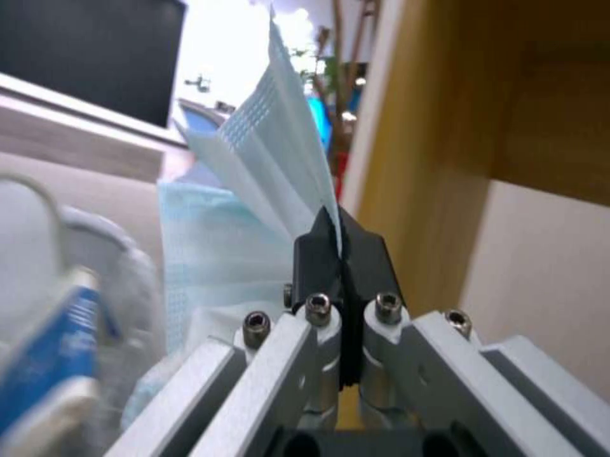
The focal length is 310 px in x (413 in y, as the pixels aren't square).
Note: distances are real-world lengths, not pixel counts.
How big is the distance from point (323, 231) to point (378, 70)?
0.879 ft

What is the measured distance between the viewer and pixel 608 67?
1.554 ft

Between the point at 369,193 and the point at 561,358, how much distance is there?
0.706 meters

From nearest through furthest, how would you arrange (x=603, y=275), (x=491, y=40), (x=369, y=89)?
(x=369, y=89), (x=491, y=40), (x=603, y=275)

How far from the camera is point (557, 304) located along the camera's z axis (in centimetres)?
74.3

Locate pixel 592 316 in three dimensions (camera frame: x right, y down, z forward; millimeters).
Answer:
(661, 152, 697)

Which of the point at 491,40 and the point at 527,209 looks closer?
the point at 491,40

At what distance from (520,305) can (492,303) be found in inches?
2.64

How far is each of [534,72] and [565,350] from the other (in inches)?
20.24

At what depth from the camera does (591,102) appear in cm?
49.2

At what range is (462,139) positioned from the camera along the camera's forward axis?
487mm

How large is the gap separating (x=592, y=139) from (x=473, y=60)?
24.7 cm

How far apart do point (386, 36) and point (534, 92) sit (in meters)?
0.385

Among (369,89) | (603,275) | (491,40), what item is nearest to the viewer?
(369,89)

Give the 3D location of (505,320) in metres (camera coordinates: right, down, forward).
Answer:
(0.542, 0.186, 0.821)

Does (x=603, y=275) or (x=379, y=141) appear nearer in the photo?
(x=379, y=141)

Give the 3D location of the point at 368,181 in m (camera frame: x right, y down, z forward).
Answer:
(0.075, -0.041, 0.364)

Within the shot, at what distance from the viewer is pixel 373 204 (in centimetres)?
36.8

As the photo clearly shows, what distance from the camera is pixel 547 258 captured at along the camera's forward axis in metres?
0.763

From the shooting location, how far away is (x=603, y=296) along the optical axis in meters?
0.686

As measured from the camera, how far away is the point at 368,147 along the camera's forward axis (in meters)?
0.358

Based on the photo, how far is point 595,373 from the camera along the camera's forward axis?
27.02 inches

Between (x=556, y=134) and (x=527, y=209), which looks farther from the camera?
(x=527, y=209)
